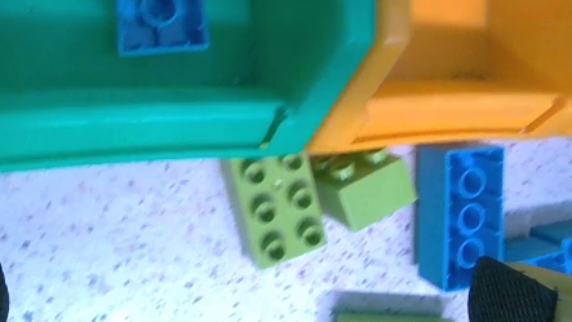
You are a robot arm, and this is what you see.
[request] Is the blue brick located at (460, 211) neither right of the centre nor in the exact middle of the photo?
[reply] no
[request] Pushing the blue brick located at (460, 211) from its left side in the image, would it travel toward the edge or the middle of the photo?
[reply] the edge
